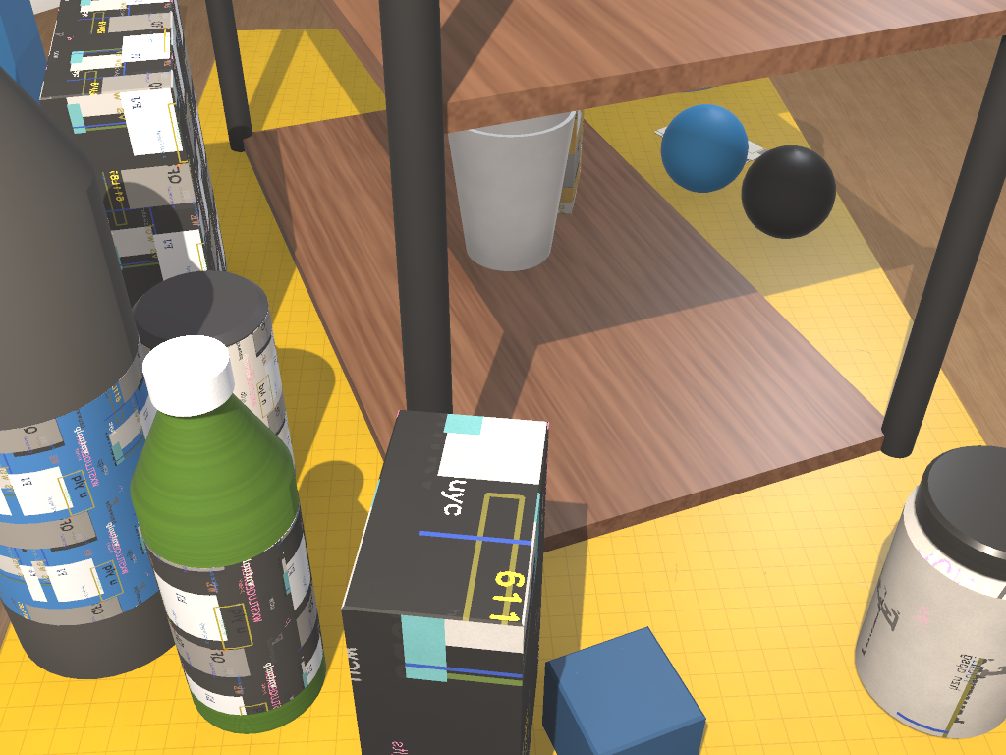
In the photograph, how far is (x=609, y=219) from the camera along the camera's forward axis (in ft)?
2.593

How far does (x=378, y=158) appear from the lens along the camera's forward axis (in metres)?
0.860

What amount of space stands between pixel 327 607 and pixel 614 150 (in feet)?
1.600

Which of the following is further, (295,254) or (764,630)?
(295,254)

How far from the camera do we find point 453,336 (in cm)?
68.0

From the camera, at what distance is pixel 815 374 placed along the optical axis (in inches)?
25.71

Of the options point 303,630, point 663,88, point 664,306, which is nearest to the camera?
point 663,88

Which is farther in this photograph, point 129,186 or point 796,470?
point 796,470

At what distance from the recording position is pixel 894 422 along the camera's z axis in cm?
60.0

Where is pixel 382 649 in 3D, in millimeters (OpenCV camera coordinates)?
(-39, 88, 347)

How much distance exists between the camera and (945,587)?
1.380 feet

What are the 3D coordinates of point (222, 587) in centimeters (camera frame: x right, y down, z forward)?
(-10.7, 8.0, 41.2)

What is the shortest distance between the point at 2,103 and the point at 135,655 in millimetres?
259

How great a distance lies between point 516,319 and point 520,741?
0.362 m

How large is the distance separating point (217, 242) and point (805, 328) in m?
0.387

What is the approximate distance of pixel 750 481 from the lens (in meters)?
0.587

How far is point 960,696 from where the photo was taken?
0.450 metres

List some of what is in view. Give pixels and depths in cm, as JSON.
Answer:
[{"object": "cup", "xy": [511, 188], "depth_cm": 68.7}, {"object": "ball", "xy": [788, 192], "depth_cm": 74.7}]
